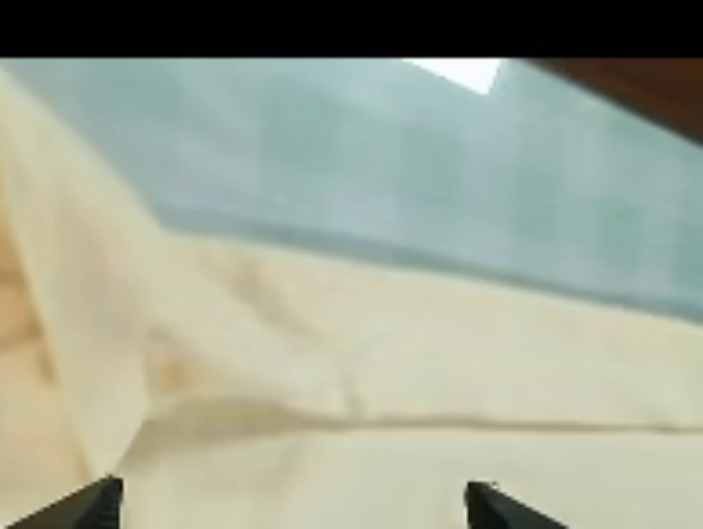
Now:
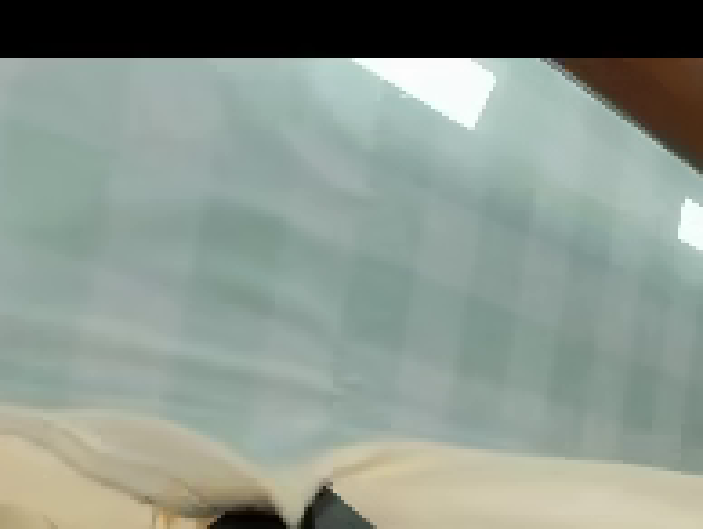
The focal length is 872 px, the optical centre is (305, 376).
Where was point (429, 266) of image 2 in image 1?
[344, 229]
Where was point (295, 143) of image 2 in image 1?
[174, 112]
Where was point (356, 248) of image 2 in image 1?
[256, 218]
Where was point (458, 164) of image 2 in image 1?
[371, 117]
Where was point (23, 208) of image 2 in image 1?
out of view
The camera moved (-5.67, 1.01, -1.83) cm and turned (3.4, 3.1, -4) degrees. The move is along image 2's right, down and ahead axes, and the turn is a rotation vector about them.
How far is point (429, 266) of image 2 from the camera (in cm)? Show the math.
In image 1: (344, 229)
Lens distortion: small
With the camera's turn undone = (344, 229) rotated by (-3.4, -3.1, 4) degrees = (305, 283)
Shift in x = 305 − 429 = -124 px
Pixels from centre = 305 − 305 = 0 px
Depth = (focal length × move right − pixels from centre × move ahead) ÷ shift = (872 × (-5.67) − 0 × (-1.83)) ÷ (-124) = (-4944.24 − 0) ÷ (-124) = -4944.24 ÷ (-124) = 39.9 cm
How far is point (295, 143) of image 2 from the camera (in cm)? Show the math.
In image 1: (174, 112)
Lens distortion: small
With the camera's turn undone = (174, 112) rotated by (-3.4, -3.1, 4) degrees = (145, 155)
Shift in x = 145 − 295 = -150 px
Pixels from centre = 145 − 305 = -160 px
Depth = (focal length × move right − pixels from centre × move ahead) ÷ shift = (872 × (-5.67) − (-160) × (-1.83)) ÷ (-150) = (-4944.24 − 292.8) ÷ (-150) = -5237.04 ÷ (-150) = 34.9 cm
